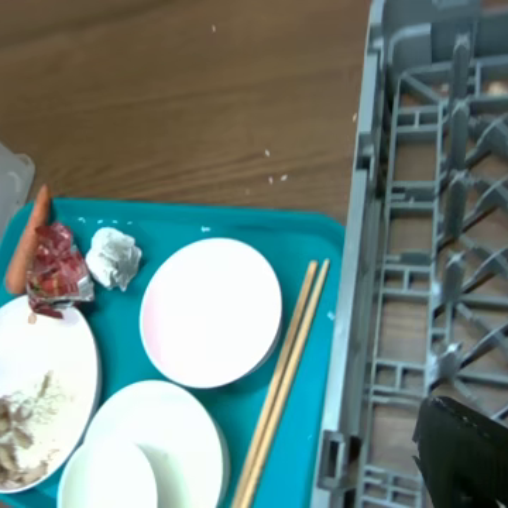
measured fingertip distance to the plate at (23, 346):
43.9 cm.
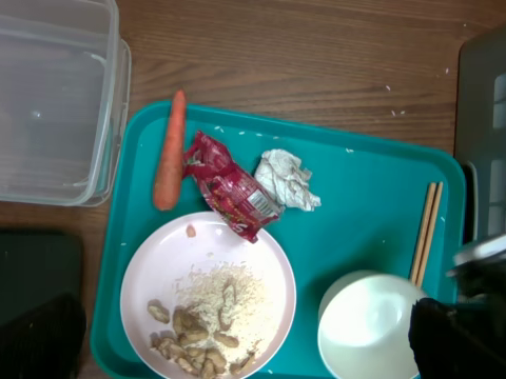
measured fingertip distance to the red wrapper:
27.9 cm.
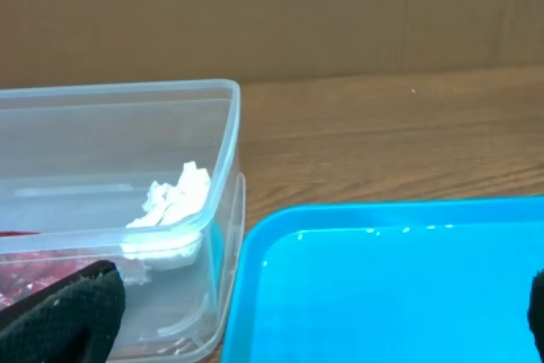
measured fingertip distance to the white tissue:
24.1 cm.
